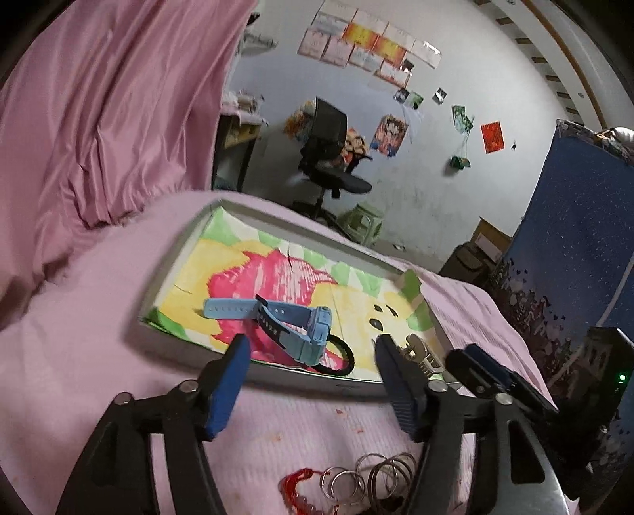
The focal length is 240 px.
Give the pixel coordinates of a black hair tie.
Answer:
(347,357)

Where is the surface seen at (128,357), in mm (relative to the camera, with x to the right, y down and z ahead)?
(-136, 60, 133)

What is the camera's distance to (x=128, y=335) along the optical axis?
147 millimetres

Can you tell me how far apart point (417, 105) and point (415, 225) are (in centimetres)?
120.5

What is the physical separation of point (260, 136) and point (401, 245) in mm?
1712

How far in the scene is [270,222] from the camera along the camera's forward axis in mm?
364

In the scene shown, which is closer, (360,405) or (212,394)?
(212,394)

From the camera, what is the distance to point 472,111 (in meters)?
1.605

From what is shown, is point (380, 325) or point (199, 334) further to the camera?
point (380, 325)

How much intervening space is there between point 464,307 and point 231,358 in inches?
22.39

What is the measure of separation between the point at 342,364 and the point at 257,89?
2079 mm

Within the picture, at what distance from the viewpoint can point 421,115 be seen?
167.6cm

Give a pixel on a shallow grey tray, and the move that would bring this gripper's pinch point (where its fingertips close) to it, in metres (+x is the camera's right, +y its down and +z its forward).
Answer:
(174, 254), offset (-0.131, -0.056, 0.074)

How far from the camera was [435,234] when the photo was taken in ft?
7.740

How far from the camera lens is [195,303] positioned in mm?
204

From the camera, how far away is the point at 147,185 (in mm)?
519

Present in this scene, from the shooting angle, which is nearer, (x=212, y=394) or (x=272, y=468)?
(x=212, y=394)

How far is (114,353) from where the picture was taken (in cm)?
12.9

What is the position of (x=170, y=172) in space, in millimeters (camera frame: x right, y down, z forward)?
(-463, -338, 642)
